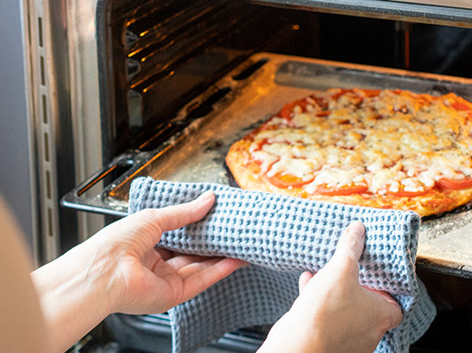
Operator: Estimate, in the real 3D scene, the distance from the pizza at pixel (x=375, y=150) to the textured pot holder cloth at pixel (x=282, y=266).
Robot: about 24.9cm
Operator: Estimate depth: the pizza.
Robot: about 114.5cm
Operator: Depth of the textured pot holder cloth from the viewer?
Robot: about 93.7cm
